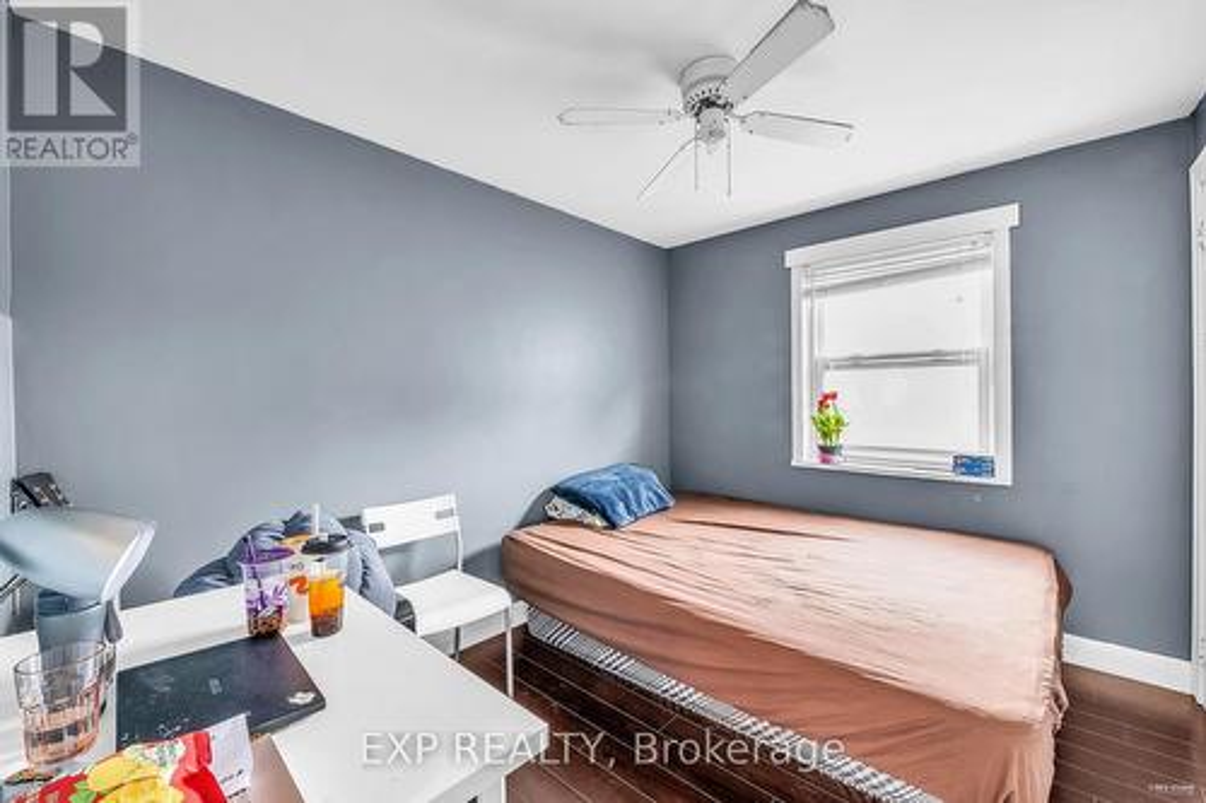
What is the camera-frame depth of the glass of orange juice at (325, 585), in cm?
108.8
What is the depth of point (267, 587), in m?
1.04
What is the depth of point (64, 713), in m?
0.71
